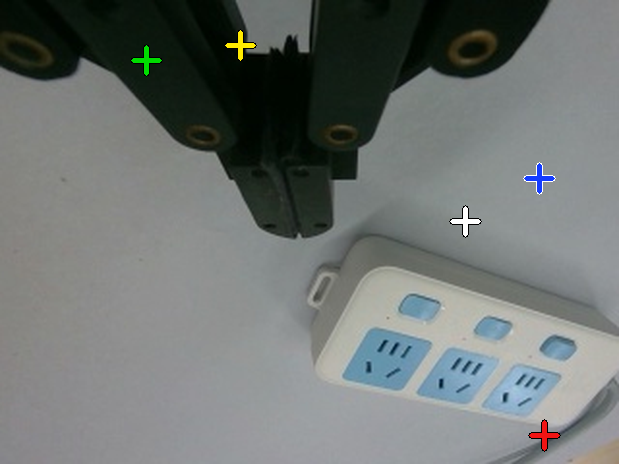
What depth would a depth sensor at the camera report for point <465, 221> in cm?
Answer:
about 20.1cm
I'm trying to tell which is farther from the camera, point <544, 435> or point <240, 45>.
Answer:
point <544, 435>
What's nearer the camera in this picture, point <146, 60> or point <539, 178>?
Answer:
point <146, 60>
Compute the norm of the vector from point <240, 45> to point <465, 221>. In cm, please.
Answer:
about 15.4cm
